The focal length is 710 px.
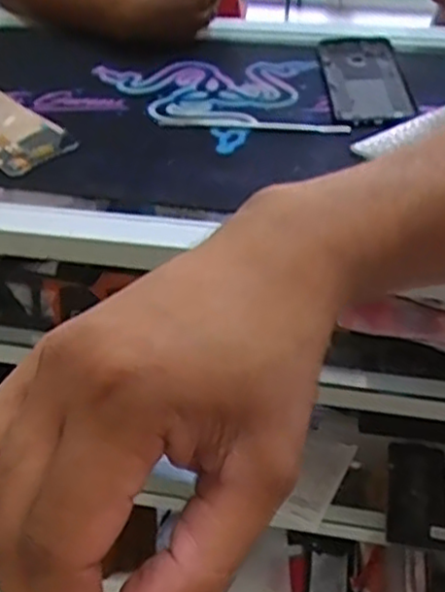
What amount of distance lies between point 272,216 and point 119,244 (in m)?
0.304

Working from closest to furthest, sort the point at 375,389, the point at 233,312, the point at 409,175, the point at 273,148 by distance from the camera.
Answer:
the point at 233,312 → the point at 409,175 → the point at 273,148 → the point at 375,389

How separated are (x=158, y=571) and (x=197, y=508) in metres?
0.020

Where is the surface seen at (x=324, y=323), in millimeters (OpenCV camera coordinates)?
(31, 9, 216)

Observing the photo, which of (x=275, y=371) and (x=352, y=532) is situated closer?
(x=275, y=371)

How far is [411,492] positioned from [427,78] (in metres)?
0.491

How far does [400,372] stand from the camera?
66.9 centimetres

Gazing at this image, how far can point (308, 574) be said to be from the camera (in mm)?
1052

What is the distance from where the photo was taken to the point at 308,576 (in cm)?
105.0

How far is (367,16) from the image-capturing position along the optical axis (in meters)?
2.628

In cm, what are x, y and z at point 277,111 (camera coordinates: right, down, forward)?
(4.9, -16.4, 63.4)

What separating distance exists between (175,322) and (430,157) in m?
0.126

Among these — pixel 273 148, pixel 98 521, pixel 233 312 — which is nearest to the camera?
pixel 98 521

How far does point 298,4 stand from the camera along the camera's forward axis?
2.477 meters

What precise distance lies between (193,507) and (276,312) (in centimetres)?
6.0

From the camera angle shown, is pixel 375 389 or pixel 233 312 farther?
pixel 375 389

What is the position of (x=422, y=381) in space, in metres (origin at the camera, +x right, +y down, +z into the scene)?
(0.187, 0.081, 0.665)

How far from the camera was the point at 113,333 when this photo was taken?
0.610 feet

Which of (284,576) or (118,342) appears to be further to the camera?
(284,576)

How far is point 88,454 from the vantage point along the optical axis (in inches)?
6.84

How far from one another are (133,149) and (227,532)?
44.8 centimetres

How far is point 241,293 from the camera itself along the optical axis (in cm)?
20.3

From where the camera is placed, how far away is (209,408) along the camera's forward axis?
0.601 ft
